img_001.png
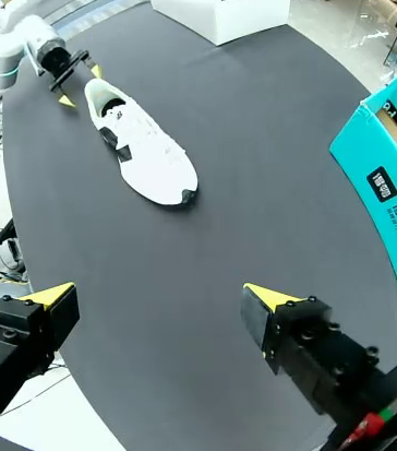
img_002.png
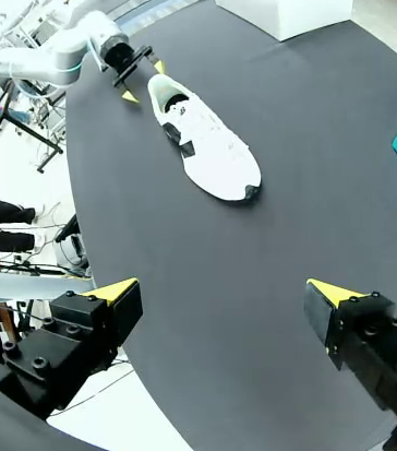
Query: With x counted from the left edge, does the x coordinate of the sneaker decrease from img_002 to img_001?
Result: Yes
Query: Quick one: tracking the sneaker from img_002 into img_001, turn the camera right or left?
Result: Left
